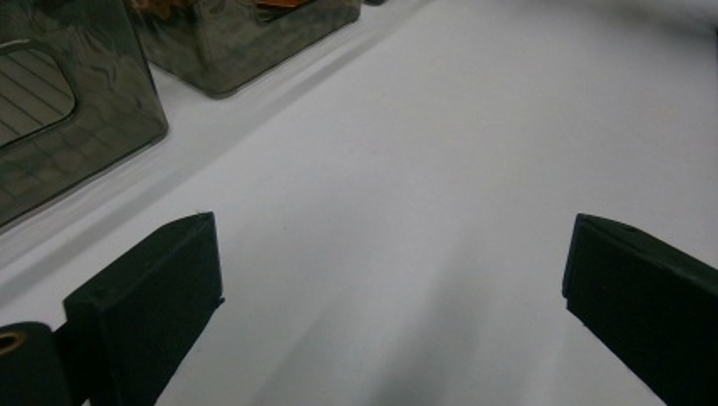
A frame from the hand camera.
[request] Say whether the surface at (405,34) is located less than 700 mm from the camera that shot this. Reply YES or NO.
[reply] YES.
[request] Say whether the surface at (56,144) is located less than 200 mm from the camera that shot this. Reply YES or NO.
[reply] YES.
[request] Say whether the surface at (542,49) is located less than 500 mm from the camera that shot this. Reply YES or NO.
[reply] YES.
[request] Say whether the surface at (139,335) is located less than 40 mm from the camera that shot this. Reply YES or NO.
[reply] NO.
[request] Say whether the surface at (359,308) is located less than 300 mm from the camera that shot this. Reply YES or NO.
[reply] YES.
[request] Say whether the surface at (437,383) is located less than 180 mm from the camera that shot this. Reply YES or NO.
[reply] YES.
